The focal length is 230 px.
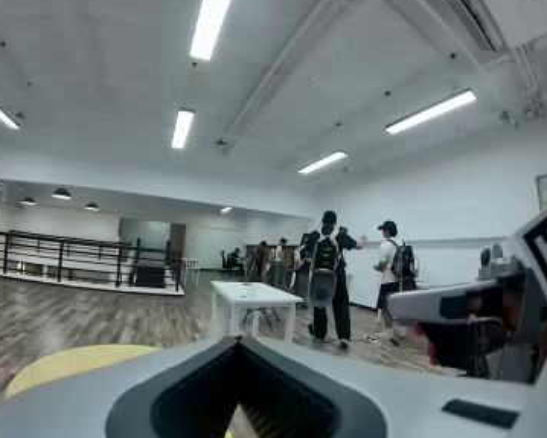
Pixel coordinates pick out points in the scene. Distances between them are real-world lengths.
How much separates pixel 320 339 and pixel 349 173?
4171 millimetres

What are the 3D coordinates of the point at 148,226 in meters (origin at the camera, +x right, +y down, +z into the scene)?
(-3.068, 0.169, 5.167)

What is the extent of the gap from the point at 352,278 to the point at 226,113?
4522mm

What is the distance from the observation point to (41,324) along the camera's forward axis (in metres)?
1.702

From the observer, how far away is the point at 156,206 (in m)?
5.173

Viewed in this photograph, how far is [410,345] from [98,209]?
262.99 inches

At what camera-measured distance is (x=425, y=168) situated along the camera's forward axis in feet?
13.722

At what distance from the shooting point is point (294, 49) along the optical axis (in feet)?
8.495

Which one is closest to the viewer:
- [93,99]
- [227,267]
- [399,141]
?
[93,99]

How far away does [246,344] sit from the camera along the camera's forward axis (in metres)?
0.087

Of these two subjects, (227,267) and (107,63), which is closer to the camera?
(107,63)

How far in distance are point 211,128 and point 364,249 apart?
4.264 meters

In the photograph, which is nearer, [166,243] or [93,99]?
[93,99]

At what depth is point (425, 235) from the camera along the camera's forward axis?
4.061 meters

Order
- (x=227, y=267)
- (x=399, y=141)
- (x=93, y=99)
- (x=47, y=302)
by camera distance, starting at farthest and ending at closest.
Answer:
1. (x=227, y=267)
2. (x=399, y=141)
3. (x=93, y=99)
4. (x=47, y=302)

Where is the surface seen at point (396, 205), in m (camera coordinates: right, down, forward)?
(2.571, -0.297, 4.646)

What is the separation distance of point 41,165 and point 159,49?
11.626 feet

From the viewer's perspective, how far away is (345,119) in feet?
13.028

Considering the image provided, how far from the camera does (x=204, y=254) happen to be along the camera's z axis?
219.37 inches

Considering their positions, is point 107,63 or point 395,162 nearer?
point 107,63

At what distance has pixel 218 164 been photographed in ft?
17.219

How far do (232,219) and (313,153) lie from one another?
2571 millimetres

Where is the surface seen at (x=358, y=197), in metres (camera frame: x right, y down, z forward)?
(2.037, -0.513, 5.468)
